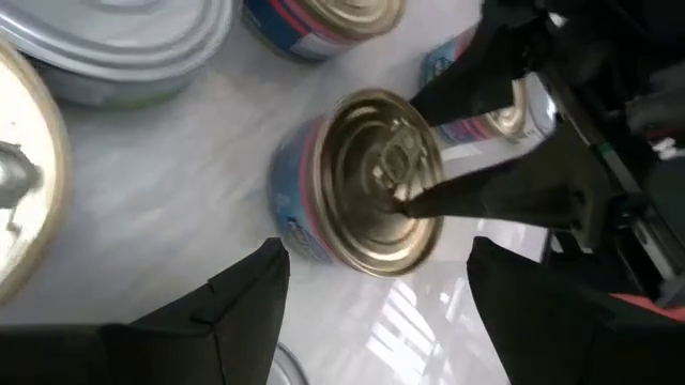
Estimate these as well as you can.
Input: How far does point x=610, y=127 lie from the point of view of this shot? Give it in centimeters. Just the number.
Output: 12.6
Input: Compare the depth of point x=59, y=286 and point x=307, y=133; which is closer to the camera?
Output: point x=59, y=286
Input: what depth is point x=297, y=217 at
Give it in centimeters. Just the number.
Output: 14.9
Input: Please give distance of point x=307, y=133 from point x=297, y=217. Give it in centimeters. Just the number.
Output: 3.8
